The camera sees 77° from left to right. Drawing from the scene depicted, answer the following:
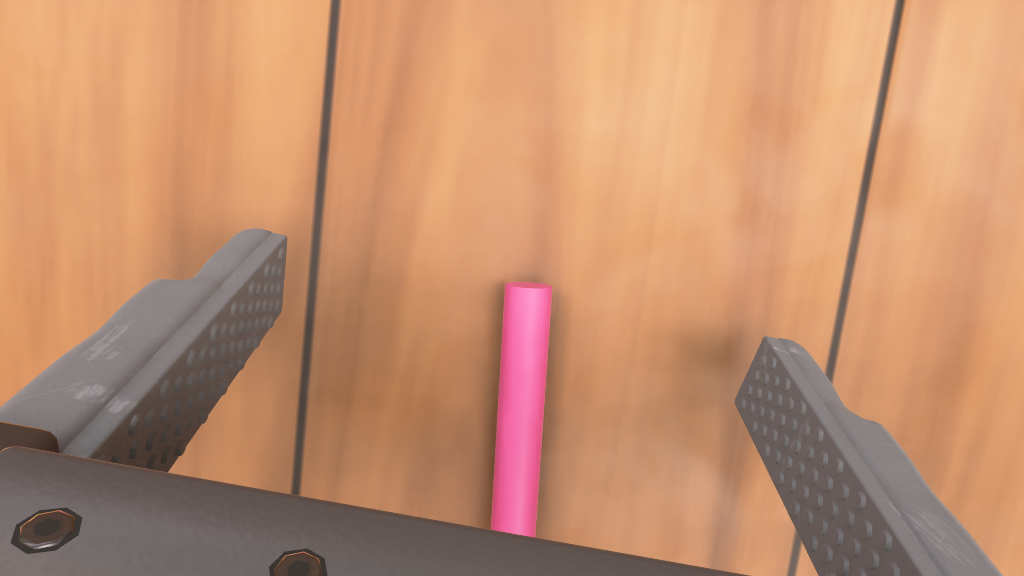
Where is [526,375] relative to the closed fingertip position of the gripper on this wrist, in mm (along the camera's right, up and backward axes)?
(1, -14, -9)

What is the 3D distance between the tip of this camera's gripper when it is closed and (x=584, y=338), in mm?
27

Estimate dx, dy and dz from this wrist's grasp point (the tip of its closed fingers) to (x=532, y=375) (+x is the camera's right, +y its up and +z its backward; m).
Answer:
(0.002, -0.014, -0.009)

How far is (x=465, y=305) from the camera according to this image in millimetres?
171

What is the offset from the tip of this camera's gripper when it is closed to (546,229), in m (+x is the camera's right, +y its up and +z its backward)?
(0.006, 0.023, -0.016)

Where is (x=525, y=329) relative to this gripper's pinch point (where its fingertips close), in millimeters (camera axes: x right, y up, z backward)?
(1, -2, -7)

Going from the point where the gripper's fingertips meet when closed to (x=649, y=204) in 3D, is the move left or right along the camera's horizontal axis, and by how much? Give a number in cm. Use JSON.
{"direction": "right", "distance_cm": 3.3}

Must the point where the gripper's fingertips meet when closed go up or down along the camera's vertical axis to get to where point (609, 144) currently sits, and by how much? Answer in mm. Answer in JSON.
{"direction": "up", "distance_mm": 45}

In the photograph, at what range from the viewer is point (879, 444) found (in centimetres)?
11.9

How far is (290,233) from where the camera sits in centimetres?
16.7

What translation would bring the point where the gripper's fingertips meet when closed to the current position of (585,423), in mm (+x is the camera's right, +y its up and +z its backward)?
(17, -29, -23)

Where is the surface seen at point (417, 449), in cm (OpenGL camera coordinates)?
(-2.6, -4.4, -17.6)

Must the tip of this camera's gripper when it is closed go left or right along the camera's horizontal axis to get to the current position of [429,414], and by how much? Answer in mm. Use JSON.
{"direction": "left", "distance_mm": 25}

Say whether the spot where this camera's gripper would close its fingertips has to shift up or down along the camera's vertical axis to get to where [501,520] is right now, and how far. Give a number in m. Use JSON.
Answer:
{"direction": "down", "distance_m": 0.052}

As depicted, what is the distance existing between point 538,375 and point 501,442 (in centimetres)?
2.0

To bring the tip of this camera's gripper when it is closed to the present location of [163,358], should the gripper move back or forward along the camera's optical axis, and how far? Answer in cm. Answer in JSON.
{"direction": "back", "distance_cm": 5.6}

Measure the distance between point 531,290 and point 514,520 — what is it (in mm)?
60

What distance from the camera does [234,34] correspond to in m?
0.160

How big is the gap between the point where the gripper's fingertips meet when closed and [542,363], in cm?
1.6
